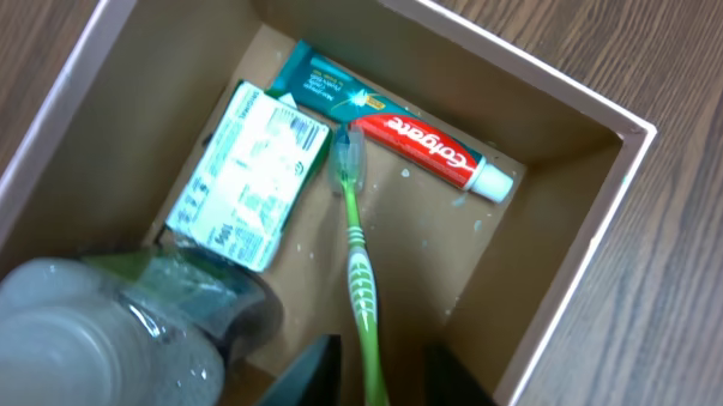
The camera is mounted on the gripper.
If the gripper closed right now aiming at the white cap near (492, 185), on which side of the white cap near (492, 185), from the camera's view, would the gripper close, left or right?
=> left
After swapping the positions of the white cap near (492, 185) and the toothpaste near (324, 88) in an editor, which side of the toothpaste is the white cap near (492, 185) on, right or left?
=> left
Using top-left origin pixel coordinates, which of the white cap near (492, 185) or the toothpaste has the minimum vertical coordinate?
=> the toothpaste
